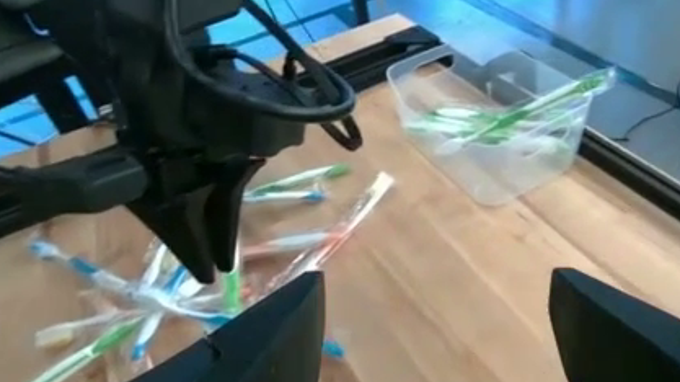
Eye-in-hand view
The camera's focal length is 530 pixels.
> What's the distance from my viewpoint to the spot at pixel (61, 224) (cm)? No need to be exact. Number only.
62
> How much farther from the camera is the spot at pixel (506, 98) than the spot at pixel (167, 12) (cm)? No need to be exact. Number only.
40
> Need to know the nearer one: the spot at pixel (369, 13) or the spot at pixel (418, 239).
spot at pixel (418, 239)
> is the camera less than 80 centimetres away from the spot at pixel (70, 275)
yes
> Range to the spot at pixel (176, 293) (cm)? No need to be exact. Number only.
48
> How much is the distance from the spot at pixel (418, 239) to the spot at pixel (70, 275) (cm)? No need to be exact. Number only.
35
